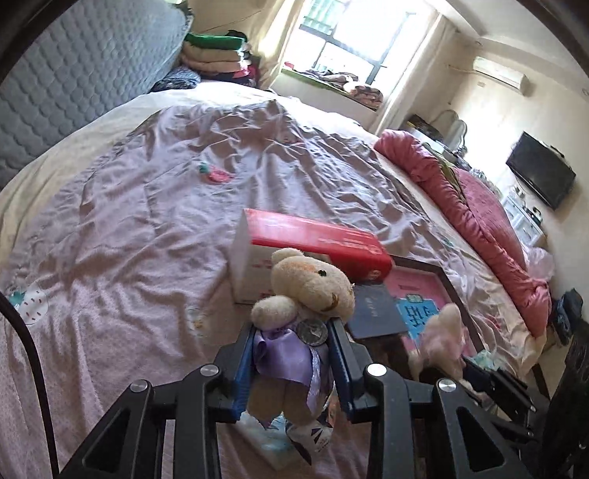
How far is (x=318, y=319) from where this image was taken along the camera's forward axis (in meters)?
0.115

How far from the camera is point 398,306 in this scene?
33.2 cm

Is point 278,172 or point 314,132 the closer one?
point 278,172

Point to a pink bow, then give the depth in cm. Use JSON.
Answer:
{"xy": [439, 333], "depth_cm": 14.5}

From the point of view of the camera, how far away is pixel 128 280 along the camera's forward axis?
0.203 metres

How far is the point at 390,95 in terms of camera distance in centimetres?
260.9

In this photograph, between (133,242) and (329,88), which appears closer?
(133,242)

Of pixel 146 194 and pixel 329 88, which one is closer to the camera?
pixel 146 194

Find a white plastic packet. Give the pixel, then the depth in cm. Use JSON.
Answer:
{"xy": [281, 443], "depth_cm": 13.4}

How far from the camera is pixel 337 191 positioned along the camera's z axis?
56.9 cm

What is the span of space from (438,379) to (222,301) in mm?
213

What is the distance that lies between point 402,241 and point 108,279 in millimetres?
504

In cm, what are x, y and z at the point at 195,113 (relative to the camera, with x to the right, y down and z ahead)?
(-25.3, -33.4, 52.3)

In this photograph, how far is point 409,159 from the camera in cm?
107.0

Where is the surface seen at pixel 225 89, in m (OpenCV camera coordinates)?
(-0.394, -0.886, 1.159)

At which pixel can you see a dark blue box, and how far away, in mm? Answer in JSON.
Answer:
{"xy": [376, 310], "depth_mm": 232}

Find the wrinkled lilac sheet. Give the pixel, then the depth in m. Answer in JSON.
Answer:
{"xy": [141, 224], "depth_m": 0.262}

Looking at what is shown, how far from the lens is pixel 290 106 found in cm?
121.3

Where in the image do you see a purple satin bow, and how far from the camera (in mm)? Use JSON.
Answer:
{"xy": [283, 355], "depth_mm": 97}

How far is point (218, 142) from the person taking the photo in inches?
19.17

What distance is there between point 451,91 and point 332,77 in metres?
1.785

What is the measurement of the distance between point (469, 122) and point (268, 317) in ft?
11.613
